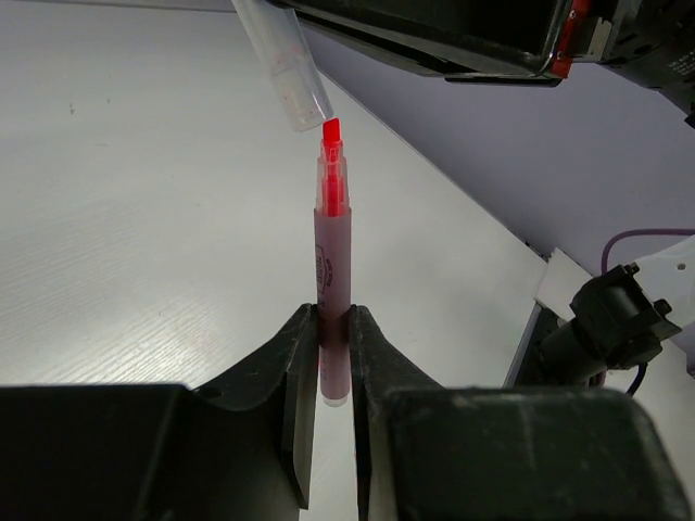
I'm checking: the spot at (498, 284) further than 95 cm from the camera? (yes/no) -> No.
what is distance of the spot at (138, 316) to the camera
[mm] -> 313 mm.
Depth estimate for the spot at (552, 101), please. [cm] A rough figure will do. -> 65 cm.
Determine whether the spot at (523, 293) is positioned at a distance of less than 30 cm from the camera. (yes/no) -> No.
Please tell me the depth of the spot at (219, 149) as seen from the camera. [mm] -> 486 mm.
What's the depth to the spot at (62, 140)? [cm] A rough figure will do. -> 39 cm.
